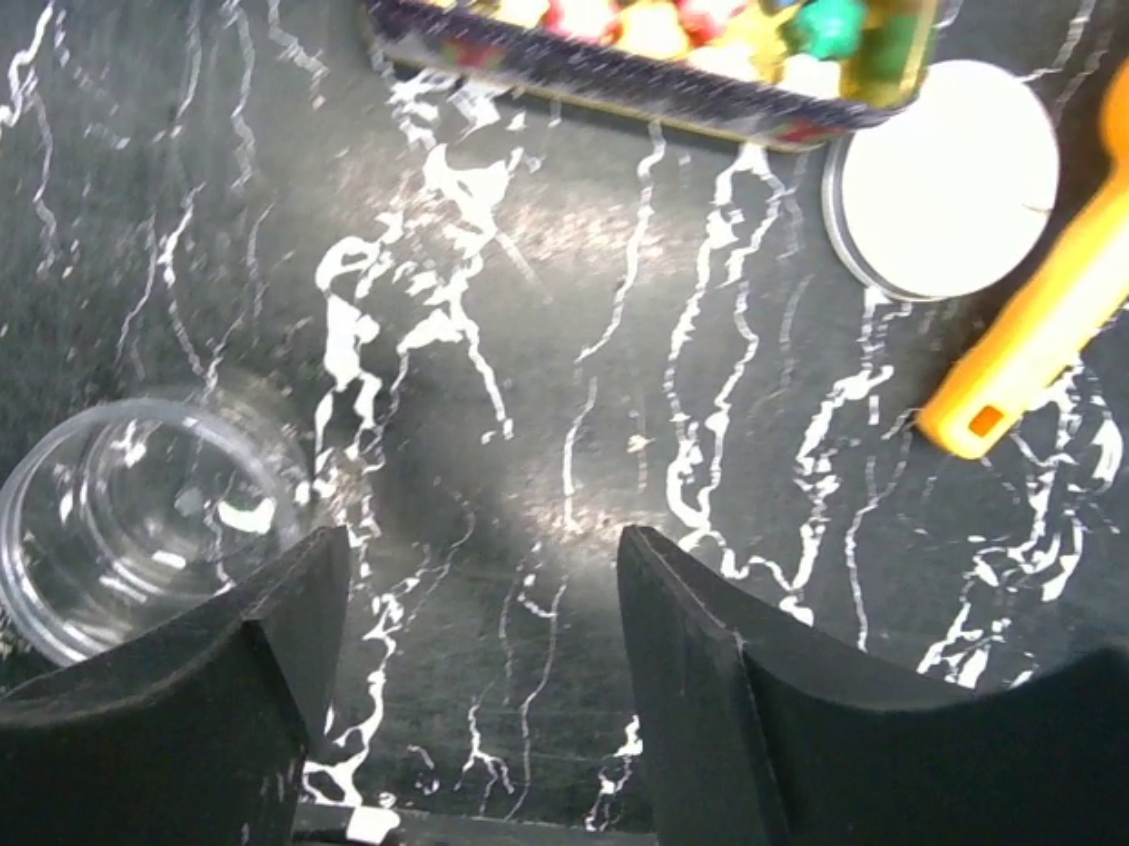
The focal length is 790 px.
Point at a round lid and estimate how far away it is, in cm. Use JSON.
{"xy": [942, 177], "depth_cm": 28.0}
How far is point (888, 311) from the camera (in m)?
0.30
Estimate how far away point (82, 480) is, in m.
0.28
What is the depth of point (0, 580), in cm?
24.3
